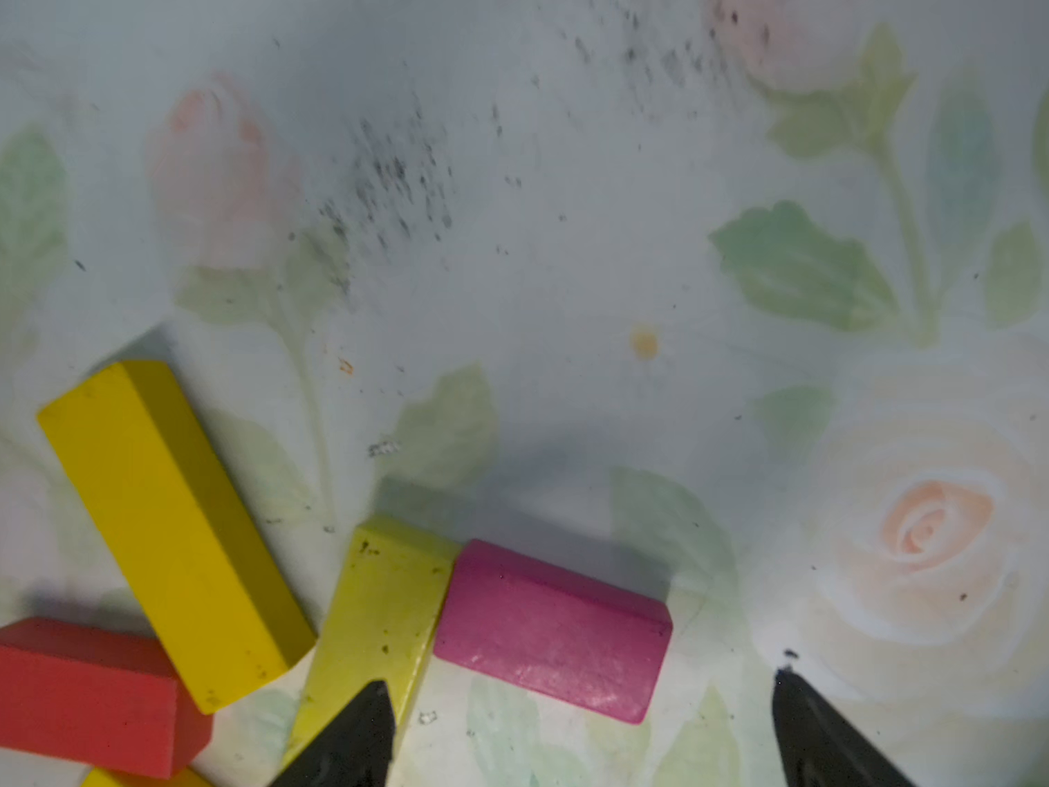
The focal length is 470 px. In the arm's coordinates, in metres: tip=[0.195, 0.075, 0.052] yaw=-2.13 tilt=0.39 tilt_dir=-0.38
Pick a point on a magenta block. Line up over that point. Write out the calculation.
Magenta block: pixel (539, 626)
Where the gripper would land: (577, 622)
Error right in the picture ~ -0.010 m
Error up in the picture ~ -0.001 m
Picture right, in the arm's axes = (cos(yaw), sin(yaw)) = (cos(-2.13), sin(-2.13)) = (-0.531, -0.848)
Picture up, in the arm's axes = (-sin(yaw), cos(yaw)) = (0.848, -0.531)
Move = error right * picture right + error up * picture up = -0.010 * (-0.531, -0.848) + (-0.001) * (0.848, -0.531) = (0.004, 0.009) m
New position = tip + move = (0.195, 0.075) + (0.004, 0.009) = (0.199, 0.084) m
Distance to move = sqrt(0.004**2 + 0.009**2) = 0.010 m
Lined up to begin with (within 0.02 m)? 0.010 < 0.02, so yes
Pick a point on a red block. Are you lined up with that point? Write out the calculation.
Red block: pixel (78, 693)
Where the gripper would land: (577, 622)
Error right in the picture ~ -0.141 m
Error up in the picture ~ -0.023 m
Picture right, in the arm's axes = (cos(yaw), sin(yaw)) = (cos(-2.13), sin(-2.13)) = (-0.531, -0.848)
Picture up, in the arm's axes = (-sin(yaw), cos(yaw)) = (0.848, -0.531)
Move = error right * picture right + error up * picture up = -0.141 * (-0.531, -0.848) + (-0.023) * (0.848, -0.531) = (0.055, 0.132) m
New position = tip + move = (0.195, 0.075) + (0.055, 0.132) = (0.250, 0.207) m
Distance to move = sqrt(0.055**2 + 0.132**2) = 0.143 m
Lined up (within 0.02 m)? 0.143 >= 0.02, so no
